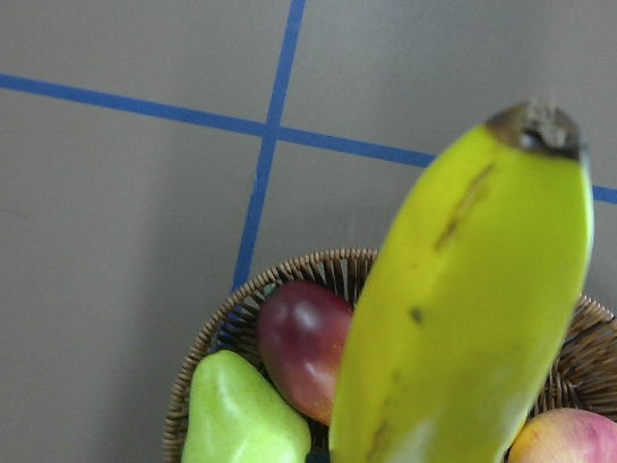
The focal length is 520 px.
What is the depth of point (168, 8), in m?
0.388
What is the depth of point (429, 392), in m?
0.126
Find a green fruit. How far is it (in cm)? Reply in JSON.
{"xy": [243, 428], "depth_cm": 28.9}
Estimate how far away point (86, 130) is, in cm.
37.8
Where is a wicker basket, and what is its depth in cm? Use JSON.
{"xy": [606, 374], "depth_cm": 33.5}
